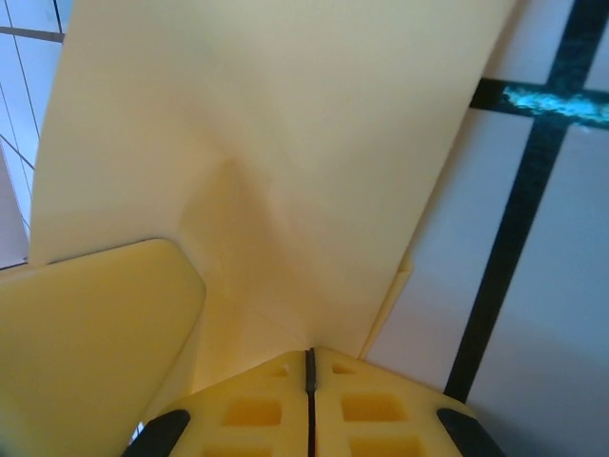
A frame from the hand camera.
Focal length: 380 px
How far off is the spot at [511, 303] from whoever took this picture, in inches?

I'd say 2.1 inches.

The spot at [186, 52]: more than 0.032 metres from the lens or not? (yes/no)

yes

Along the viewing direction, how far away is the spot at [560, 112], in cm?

About 4.4 centimetres from the camera.

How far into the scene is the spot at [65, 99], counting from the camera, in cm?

7.7 centimetres from the camera.

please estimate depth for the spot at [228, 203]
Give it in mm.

Depth: 92 millimetres.

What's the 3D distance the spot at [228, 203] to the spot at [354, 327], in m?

Roughly 0.042 metres in a straight line.

